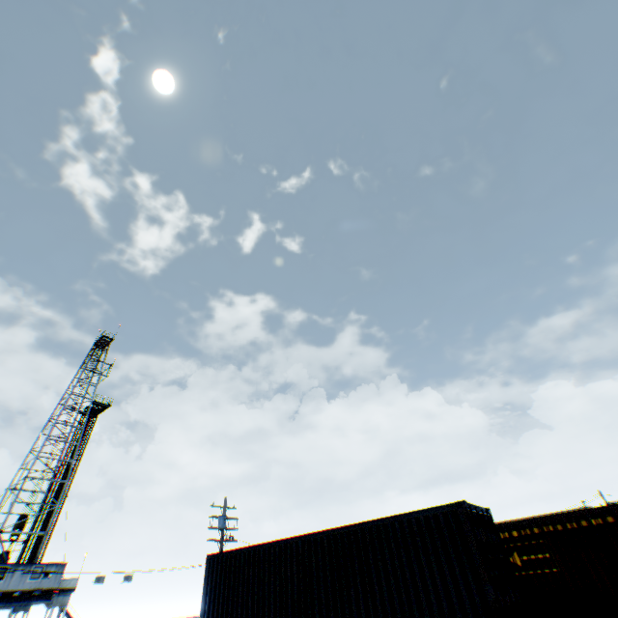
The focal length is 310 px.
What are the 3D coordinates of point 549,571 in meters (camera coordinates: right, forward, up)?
(9.84, 12.62, -10.71)

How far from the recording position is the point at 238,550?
44.0ft

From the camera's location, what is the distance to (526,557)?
13219mm

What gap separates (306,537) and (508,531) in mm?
9501

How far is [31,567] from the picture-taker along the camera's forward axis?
89.0 ft

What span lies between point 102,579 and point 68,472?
14065 mm

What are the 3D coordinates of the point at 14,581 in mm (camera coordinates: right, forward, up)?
(-24837, 26016, -22967)

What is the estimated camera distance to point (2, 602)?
93.9 feet

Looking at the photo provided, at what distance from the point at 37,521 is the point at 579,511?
49.1m

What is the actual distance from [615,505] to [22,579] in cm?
4220

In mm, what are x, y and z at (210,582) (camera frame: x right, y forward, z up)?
(-4357, 13602, -12050)

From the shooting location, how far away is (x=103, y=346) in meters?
46.7

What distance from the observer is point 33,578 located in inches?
1059

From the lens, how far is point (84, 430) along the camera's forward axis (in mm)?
38688

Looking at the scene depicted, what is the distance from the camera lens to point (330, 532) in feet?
36.9

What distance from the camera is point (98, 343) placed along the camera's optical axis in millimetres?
46344
